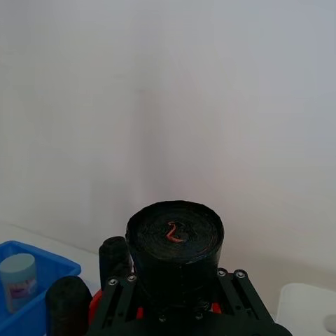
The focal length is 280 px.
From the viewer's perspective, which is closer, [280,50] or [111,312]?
[111,312]

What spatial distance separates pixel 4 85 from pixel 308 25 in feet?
1.933

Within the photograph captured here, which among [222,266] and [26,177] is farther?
[26,177]

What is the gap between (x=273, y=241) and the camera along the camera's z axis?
1.403ft

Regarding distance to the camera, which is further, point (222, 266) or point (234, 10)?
point (222, 266)

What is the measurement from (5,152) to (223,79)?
53.0 centimetres

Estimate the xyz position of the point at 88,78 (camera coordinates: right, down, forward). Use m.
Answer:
(-0.145, -0.164, 0.502)

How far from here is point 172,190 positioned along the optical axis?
18.99 inches

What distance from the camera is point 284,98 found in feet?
1.232

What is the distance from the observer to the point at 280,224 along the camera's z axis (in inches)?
16.39

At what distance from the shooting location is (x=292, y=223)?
0.408 metres

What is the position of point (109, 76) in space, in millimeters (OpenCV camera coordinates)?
(-102, -162, 483)

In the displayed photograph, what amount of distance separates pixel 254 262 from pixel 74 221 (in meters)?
0.380

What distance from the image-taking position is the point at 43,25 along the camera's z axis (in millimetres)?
514

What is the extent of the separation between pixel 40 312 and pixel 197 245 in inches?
14.34

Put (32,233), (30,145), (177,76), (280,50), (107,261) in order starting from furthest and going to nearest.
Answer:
(32,233)
(30,145)
(177,76)
(280,50)
(107,261)

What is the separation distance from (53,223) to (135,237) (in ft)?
1.896

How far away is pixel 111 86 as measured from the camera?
1.594ft

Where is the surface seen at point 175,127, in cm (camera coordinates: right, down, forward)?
(1.2, -6.7, 45.4)

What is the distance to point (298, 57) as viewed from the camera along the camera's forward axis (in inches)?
14.06

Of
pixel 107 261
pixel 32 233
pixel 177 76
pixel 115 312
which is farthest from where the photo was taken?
pixel 32 233

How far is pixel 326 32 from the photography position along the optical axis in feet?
1.109

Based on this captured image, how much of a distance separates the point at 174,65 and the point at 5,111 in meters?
0.415
